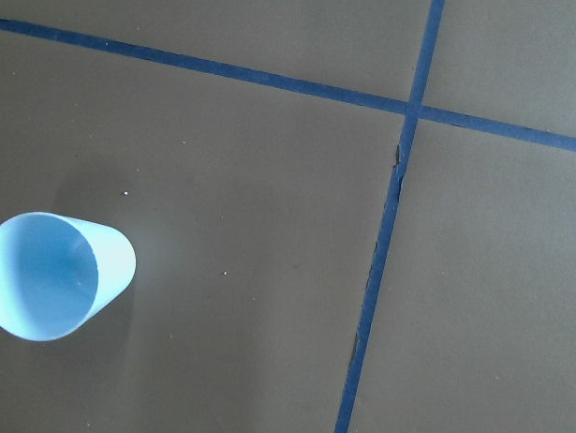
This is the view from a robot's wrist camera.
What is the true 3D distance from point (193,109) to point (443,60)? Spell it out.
twenty centimetres
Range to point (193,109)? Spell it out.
thirty-four centimetres
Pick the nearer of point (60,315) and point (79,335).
point (60,315)
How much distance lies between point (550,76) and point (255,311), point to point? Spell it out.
twenty-nine centimetres
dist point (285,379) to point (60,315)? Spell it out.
seventeen centimetres
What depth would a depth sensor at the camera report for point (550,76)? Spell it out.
thirty-three centimetres
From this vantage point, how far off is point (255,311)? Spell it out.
thirty-four centimetres
